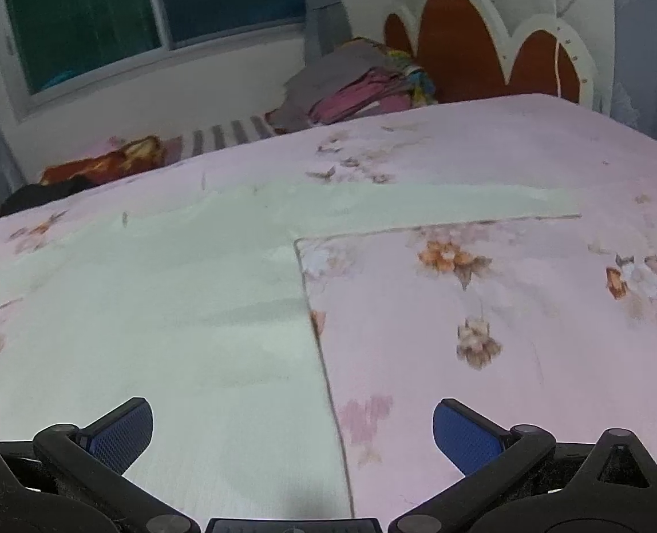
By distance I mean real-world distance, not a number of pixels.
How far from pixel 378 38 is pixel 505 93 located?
1.050 m

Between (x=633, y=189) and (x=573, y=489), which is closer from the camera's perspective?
(x=573, y=489)

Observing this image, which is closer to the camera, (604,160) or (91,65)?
(604,160)

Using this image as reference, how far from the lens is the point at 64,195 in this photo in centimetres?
127.3

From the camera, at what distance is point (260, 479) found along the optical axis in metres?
0.260

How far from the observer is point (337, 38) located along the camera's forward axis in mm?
2010

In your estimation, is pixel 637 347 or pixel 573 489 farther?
pixel 637 347

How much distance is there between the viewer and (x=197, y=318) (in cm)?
40.6

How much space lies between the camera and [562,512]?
52 millimetres

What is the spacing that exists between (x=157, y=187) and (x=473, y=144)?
0.567 m

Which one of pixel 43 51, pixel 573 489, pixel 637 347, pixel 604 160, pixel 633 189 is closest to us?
pixel 573 489

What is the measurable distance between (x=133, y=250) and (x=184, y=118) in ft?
5.804

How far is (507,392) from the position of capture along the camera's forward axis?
0.295m

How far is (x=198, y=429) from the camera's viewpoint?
29.8cm

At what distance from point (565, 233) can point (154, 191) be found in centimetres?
64.6

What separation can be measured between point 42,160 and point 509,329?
2.384m

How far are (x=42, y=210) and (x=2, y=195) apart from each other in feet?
5.072

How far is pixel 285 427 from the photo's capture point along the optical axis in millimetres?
294

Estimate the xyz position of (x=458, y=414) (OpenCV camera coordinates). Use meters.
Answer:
(0.038, 0.042, 0.114)

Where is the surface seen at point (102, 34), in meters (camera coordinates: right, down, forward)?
(-1.134, -1.243, 1.752)

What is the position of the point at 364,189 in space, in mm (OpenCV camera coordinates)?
(53, -110, 604)

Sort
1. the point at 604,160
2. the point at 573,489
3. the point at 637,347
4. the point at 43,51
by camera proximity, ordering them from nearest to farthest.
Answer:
the point at 573,489 < the point at 637,347 < the point at 604,160 < the point at 43,51

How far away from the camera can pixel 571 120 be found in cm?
76.7
